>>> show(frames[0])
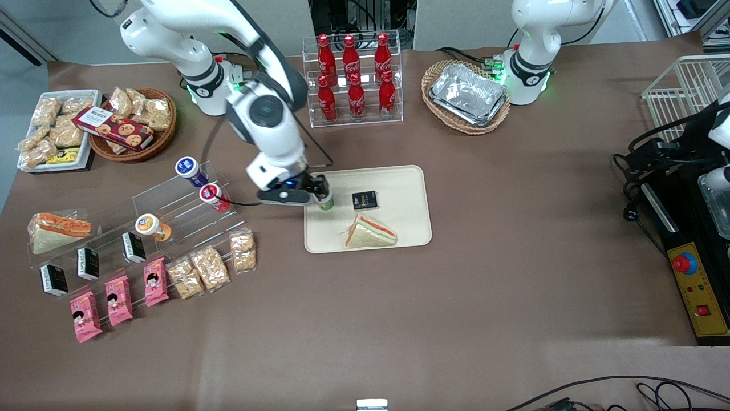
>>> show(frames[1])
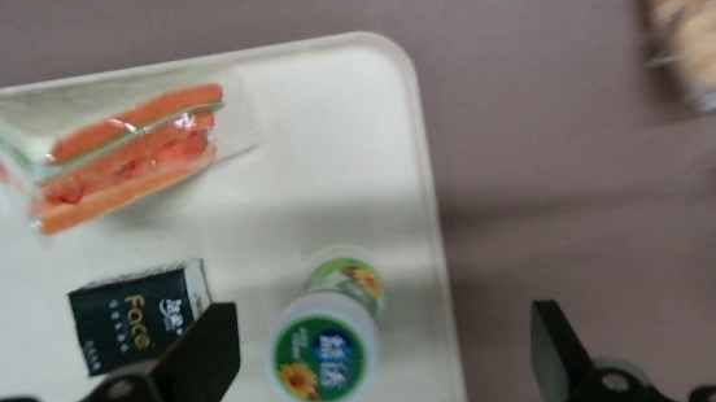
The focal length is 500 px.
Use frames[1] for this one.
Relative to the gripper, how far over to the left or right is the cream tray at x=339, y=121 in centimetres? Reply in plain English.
The side offset from the fingertips to the cream tray at x=339, y=121 works out to 4.3 cm left.
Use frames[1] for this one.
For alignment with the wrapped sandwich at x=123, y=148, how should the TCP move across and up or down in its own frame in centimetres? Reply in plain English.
To aim the arm at the wrapped sandwich at x=123, y=148, jog it 14.1 cm left and 3.3 cm up.
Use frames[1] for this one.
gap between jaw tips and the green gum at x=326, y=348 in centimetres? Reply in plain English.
Measured from the fingertips, the green gum at x=326, y=348 is 10.5 cm away.
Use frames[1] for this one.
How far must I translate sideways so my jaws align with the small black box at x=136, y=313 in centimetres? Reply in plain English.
Relative to the jaws, the side-to-side position of the small black box at x=136, y=313 is 16.1 cm left.
